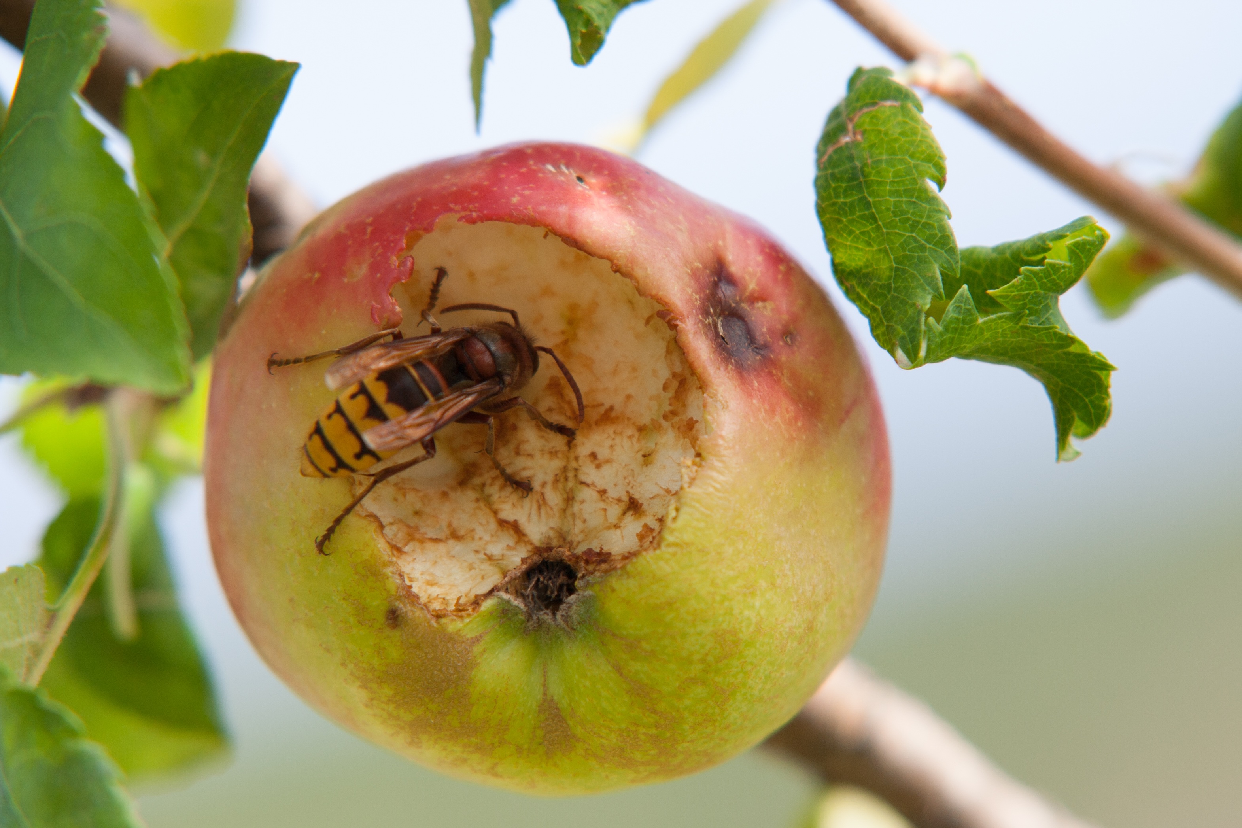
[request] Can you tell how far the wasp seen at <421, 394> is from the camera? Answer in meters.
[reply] 0.149 meters.
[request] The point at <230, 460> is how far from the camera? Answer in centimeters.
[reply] 14.3 centimeters.
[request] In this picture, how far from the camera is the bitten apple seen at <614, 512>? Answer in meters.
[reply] 0.143 meters.
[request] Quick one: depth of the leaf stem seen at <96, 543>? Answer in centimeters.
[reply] 15.7 centimeters.
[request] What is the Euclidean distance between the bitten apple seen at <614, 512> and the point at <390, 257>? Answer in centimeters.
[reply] 3.3 centimeters.
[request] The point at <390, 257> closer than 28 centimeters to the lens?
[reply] Yes.
